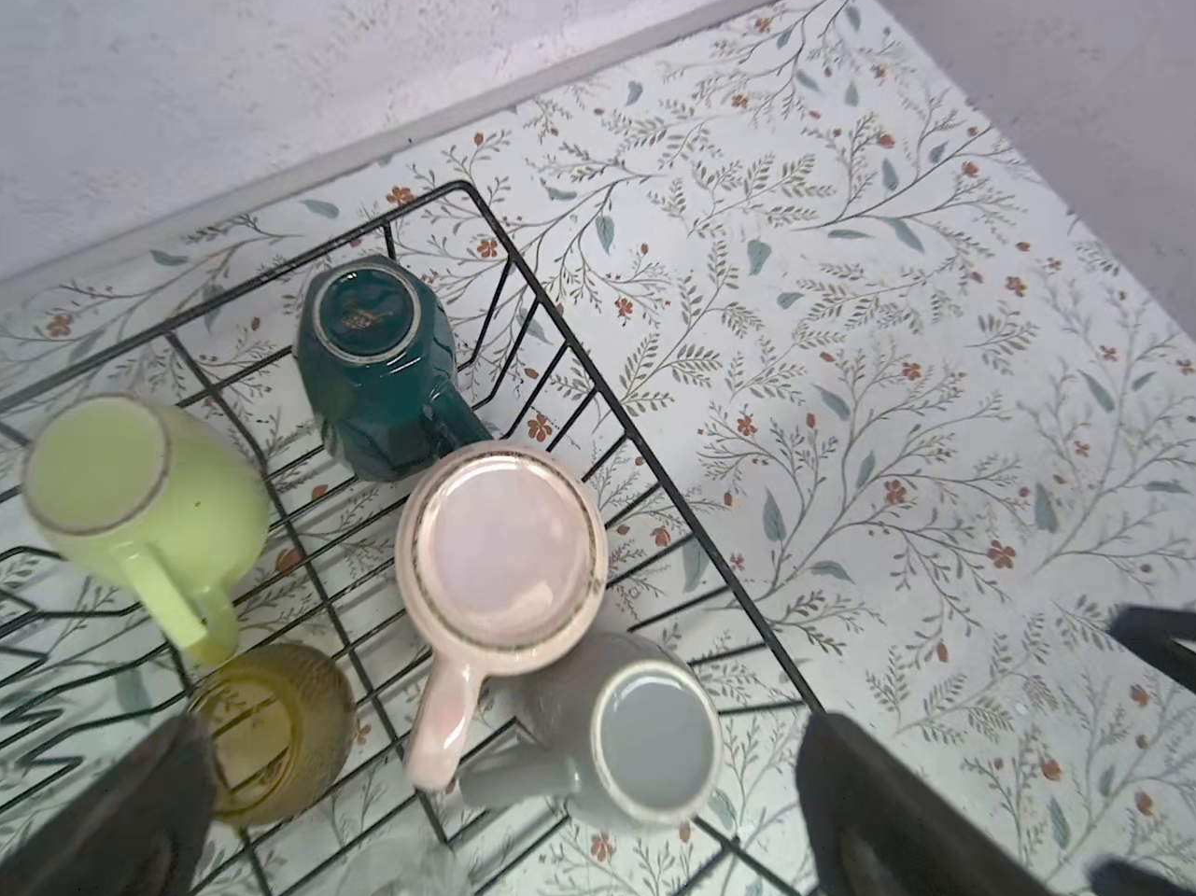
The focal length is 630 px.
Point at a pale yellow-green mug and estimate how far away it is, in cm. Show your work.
Pixel: (147, 501)
Edges: (50, 420), (243, 577)
Apparent size = sqrt((243 - 50)^2 + (577 - 420)^2) = 249 px
Real size ≈ 10.8 cm
Distance from the camera = focal length * real size / apparent size = 630 * 10.8 / 249 = 27.3 cm
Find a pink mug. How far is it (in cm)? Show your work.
Pixel: (501, 559)
Edges: (411, 618), (597, 608)
Apparent size = sqrt((597 - 411)^2 + (618 - 608)^2) = 186 px
Real size ≈ 7.1 cm
Distance from the camera = focal length * real size / apparent size = 630 * 7.1 / 186 = 24.0 cm
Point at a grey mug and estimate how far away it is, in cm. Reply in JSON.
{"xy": [619, 715], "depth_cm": 24.4}
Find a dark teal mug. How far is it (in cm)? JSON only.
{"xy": [376, 342], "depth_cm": 27.2}
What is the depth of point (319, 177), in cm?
46.8
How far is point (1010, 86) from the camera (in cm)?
58.6
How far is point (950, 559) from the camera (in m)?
0.410
